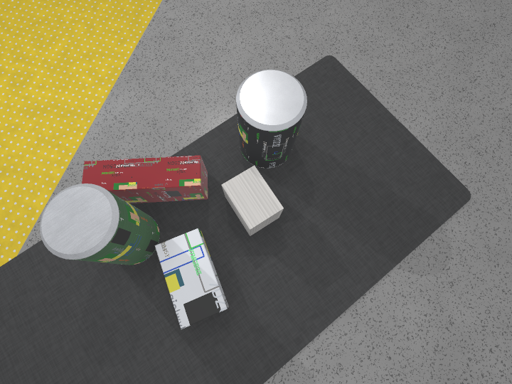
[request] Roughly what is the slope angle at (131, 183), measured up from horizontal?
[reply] 0°
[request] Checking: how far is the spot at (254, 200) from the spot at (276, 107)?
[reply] 0.10 m
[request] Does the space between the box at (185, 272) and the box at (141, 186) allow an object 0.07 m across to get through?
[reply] no
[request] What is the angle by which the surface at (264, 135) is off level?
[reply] 90°
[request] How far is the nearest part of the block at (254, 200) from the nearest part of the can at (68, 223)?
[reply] 0.09 m
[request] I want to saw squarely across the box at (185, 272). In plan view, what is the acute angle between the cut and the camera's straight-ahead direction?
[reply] 67°
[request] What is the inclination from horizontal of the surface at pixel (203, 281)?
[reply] 0°
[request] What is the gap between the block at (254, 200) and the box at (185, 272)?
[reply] 0.05 m
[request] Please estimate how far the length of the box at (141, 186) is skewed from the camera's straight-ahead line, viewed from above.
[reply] 83°
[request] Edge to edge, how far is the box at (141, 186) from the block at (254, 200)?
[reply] 0.02 m
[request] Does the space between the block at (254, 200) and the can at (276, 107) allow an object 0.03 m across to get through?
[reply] no
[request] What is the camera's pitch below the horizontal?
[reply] 73°
